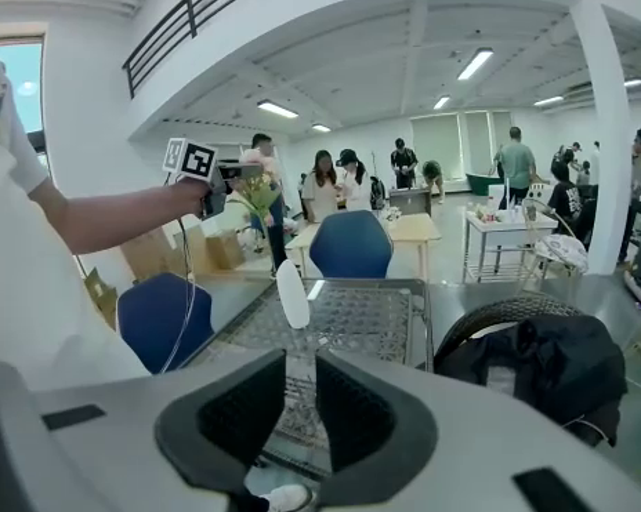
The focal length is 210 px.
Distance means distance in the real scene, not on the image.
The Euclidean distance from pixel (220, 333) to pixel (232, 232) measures 362 cm.
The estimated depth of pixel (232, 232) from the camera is 388 cm.
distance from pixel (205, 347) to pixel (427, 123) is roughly 692 cm
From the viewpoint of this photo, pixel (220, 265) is 380 cm away.
